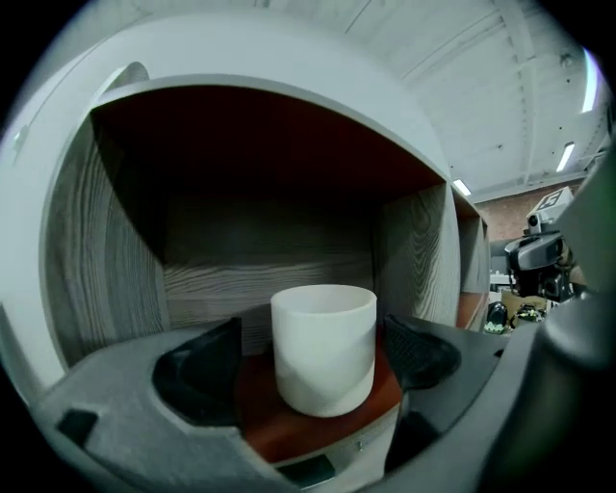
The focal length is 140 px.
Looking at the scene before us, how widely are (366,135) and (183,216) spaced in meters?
0.196

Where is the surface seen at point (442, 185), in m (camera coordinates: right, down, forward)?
(0.154, -0.072, 0.129)

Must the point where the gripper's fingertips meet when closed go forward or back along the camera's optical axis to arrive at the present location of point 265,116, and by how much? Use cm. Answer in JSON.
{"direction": "back", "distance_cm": 4.7}

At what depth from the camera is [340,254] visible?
0.221 meters

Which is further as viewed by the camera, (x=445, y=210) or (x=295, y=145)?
(x=445, y=210)

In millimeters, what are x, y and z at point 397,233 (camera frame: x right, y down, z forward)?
(130, -20, 200)

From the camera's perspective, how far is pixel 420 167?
107 mm

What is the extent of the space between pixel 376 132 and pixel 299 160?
0.063 meters

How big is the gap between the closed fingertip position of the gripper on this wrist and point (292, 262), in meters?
0.091

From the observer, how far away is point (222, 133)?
0.231ft

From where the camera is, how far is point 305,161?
0.113 meters

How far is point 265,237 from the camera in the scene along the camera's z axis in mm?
175

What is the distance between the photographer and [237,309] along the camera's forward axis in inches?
6.11

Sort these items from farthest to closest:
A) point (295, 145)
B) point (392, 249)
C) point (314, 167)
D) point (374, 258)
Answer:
point (374, 258)
point (392, 249)
point (314, 167)
point (295, 145)

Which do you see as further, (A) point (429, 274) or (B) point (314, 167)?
(A) point (429, 274)

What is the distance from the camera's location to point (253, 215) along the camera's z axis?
0.171 meters

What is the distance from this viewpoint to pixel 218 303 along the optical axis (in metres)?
0.146

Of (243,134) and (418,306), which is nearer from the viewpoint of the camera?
(243,134)

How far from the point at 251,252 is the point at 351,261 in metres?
0.152

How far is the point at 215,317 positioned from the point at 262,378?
3.42 inches

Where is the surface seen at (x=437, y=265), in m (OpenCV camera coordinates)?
(0.154, 0.023, 0.145)

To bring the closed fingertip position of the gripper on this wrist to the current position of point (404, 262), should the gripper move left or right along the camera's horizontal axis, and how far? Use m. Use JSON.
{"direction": "right", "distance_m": 0.127}

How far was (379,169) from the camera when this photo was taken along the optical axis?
0.122 meters

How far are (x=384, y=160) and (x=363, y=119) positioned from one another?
0.154ft

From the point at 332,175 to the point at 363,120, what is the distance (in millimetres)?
69

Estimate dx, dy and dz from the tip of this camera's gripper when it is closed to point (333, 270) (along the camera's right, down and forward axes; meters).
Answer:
(0.025, -0.018, 0.105)

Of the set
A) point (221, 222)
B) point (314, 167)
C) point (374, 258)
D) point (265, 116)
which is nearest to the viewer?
point (265, 116)
